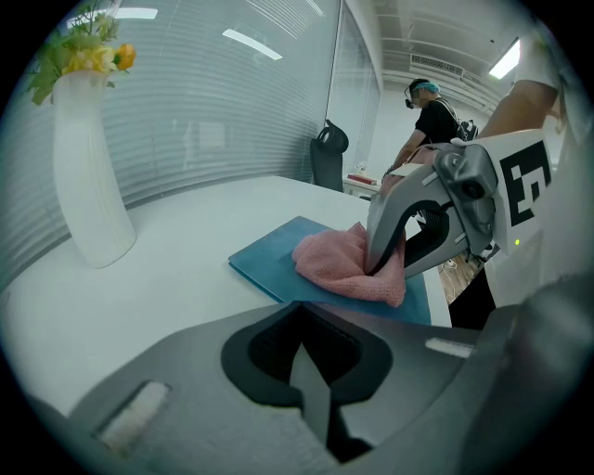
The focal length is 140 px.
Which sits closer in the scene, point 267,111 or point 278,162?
point 267,111

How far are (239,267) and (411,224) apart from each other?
1.467 ft

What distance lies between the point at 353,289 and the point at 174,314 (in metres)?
0.163

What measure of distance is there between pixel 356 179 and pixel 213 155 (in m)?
1.241

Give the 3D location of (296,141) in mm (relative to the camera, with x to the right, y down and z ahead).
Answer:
(-4, -538, 704)

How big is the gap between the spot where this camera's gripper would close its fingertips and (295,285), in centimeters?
2.9

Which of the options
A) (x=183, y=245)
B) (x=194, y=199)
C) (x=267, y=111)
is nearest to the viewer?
(x=183, y=245)

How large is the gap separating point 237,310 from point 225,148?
1.758 feet

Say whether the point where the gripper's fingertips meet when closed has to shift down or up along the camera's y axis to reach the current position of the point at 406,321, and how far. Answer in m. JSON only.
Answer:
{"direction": "down", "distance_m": 0.033}

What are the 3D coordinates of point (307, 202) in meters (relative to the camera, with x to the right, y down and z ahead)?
(0.028, -0.090, 0.368)

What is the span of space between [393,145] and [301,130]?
2434 millimetres

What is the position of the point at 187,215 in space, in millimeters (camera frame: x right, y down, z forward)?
(-224, -42, 241)

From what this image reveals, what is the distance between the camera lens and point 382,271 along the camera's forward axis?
0.375 ft

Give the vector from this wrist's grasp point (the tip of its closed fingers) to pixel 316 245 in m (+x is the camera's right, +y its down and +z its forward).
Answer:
(0.013, -0.044, 0.039)

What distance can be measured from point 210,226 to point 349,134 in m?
1.571

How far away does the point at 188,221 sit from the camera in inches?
8.81

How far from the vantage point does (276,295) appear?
0.125 meters

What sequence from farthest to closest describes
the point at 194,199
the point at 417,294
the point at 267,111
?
the point at 267,111 → the point at 194,199 → the point at 417,294

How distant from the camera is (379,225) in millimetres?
116

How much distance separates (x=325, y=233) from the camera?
6.15 inches

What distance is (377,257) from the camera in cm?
12.5

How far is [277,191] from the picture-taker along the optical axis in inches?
16.75

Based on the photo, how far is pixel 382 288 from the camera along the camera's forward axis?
4.05 inches

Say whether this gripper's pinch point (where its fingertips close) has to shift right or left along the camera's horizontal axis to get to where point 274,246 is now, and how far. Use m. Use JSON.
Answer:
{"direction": "left", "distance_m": 0.038}

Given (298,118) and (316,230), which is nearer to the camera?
(316,230)

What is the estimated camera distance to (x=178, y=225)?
0.207m

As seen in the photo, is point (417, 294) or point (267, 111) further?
point (267, 111)
